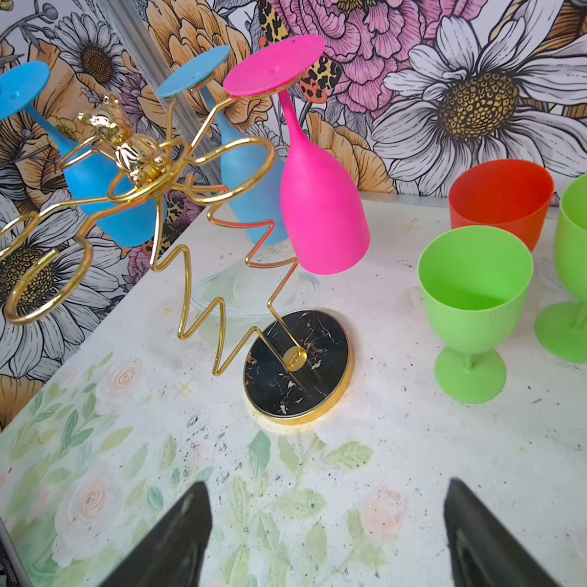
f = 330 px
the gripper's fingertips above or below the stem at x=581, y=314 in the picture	below
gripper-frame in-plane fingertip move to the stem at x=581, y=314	right 272 millimeters, down 71 millimeters
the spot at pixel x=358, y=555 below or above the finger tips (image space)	below
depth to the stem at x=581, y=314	345 millimeters
